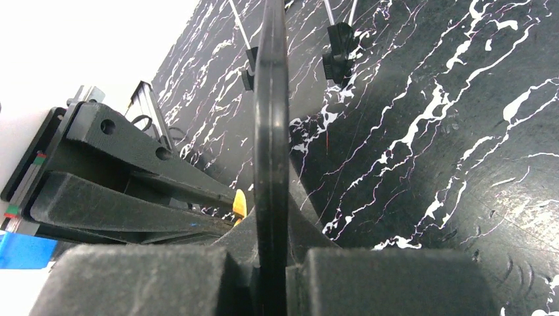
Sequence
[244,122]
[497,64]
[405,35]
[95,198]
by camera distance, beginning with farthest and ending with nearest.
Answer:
[244,122], [405,35], [497,64], [95,198]

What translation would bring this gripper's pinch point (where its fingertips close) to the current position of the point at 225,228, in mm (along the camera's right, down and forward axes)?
(-25, 24, 26)

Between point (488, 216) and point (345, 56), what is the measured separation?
0.226 metres

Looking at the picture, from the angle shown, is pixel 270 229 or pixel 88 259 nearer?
pixel 88 259

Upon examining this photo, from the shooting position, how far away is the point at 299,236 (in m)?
0.087

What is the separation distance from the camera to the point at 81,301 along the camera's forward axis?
0.031 meters

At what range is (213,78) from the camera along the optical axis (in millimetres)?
563

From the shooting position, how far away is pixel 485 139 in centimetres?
22.8

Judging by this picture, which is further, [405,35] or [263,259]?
[405,35]

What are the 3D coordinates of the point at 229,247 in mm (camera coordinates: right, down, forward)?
(-14, 24, 79)

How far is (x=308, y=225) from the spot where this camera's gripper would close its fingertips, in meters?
0.054

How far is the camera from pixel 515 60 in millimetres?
231

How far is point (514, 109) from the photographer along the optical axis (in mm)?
221

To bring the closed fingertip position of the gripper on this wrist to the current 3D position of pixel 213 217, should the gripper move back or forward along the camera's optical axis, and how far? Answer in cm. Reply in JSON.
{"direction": "forward", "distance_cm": 2.5}

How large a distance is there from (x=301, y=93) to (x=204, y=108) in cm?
24.1

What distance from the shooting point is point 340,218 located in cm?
29.3

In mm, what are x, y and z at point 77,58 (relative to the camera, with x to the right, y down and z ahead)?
(-513, -259, 715)

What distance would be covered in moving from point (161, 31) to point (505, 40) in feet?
2.518

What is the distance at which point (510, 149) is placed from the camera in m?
0.215

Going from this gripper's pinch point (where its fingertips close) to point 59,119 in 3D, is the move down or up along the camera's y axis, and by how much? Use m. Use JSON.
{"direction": "up", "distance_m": 0.038}

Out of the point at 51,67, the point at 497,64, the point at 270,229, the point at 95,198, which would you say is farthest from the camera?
the point at 51,67

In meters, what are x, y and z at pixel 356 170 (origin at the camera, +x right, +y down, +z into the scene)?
(0.079, 0.010, 0.297)

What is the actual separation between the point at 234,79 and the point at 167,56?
1.218ft

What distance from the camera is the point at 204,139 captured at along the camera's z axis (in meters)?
0.517

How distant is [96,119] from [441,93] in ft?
0.893

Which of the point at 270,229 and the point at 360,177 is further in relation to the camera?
the point at 360,177
